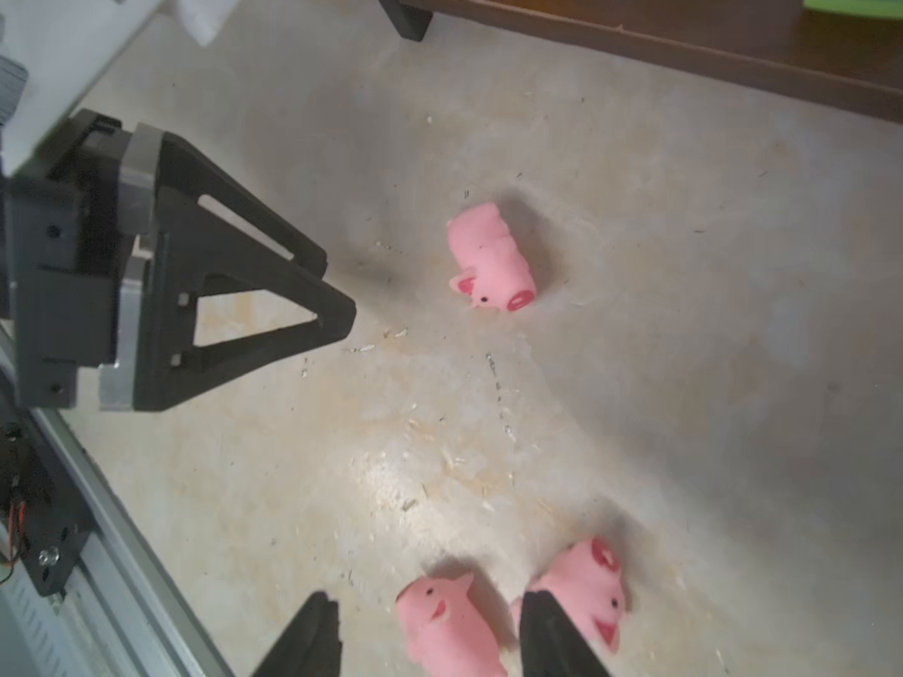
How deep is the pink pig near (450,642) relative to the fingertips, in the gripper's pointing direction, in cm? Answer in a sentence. The forward offset of the pink pig near (450,642) from the gripper's fingertips along the tool axis is 4.0 centimeters.
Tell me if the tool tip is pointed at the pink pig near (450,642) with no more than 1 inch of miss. No
